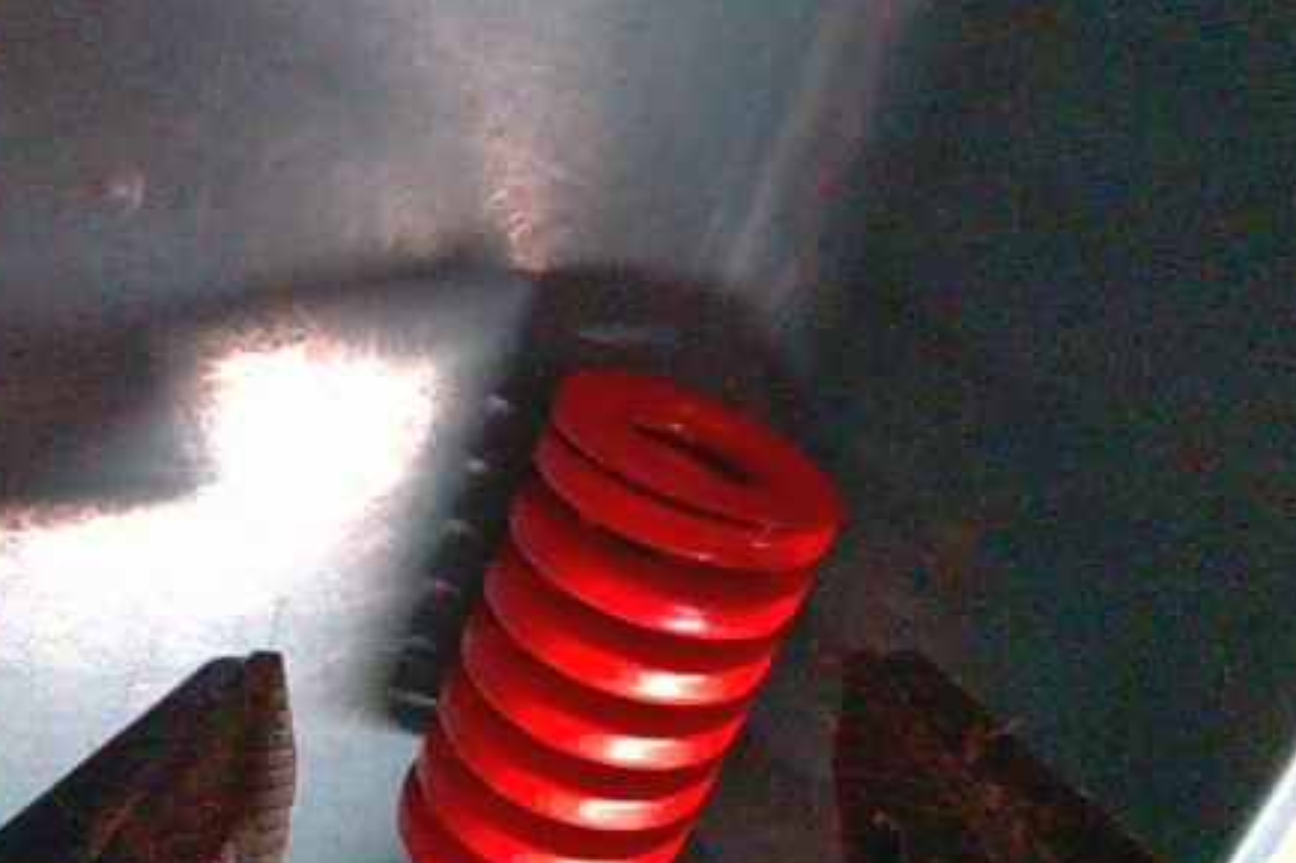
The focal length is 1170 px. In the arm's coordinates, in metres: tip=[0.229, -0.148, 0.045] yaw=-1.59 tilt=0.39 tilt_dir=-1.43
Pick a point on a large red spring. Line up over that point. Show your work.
Large red spring: at (622, 664)
Going straight down, the gripper lands at: (508, 613)
Error right in the image ≈ 0.008 m
Error up in the image ≈ -0.003 m
Image right, in the arm's axes = (cos(yaw), sin(yaw)) = (cos(-1.59), sin(-1.59)) = (-0.019, -1.000)
Image up, in the arm's axes = (-sin(yaw), cos(yaw)) = (1.000, -0.019)
Move = error right · image right + error up · image up = 0.008 · (-0.019, -1.000) + (-0.003) · (1.000, -0.019) = (-0.003, -0.008) m
Target = tip + move = (0.229, -0.148) + (-0.003, -0.008) = (0.226, -0.156) m
Length of the move = √((-0.003)² + (-0.008)²) = 0.009 m
Already lined up (within 0.02 m)? 0.009 < 0.02, so yes
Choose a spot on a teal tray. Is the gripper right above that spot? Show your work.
Teal tray: at (25, 13)
Going straight down, the gripper lands at: (508, 613)
Error right in the image ≈ -0.032 m
Error up in the image ≈ 0.054 m
Image right, in the arm's axes = (cos(yaw), sin(yaw)) = (cos(-1.59), sin(-1.59)) = (-0.019, -1.000)
Image up, in the arm's axes = (-sin(yaw), cos(yaw)) = (1.000, -0.019)
Move = error right · image right + error up · image up = -0.032 · (-0.019, -1.000) + 0.054 · (1.000, -0.019) = (0.055, 0.031) m
Target = tip + move = (0.229, -0.148) + (0.055, 0.031) = (0.284, -0.117) m
Length of the move = √(0.055² + 0.031²) = 0.063 m
Lined up (within 0.02 m)? 0.063 ≥ 0.02, so no
